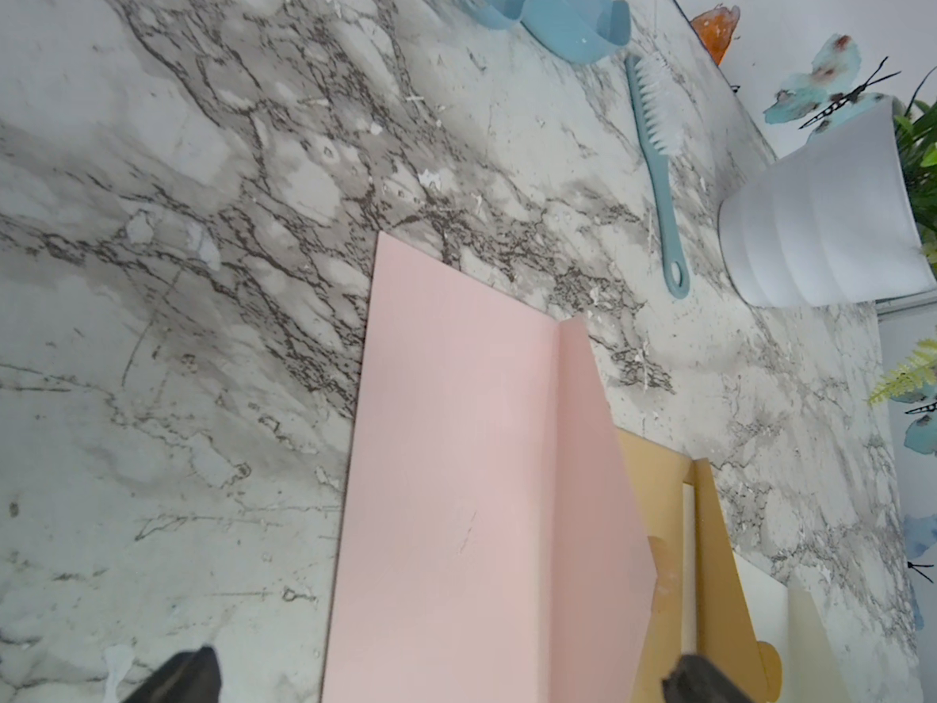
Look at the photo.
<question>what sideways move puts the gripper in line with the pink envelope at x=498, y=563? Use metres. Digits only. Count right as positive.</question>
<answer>0.026</answer>
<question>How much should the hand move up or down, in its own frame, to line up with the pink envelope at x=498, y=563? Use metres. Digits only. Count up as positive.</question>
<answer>-0.077</answer>
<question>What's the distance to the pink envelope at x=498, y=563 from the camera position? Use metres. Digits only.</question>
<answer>0.220</answer>
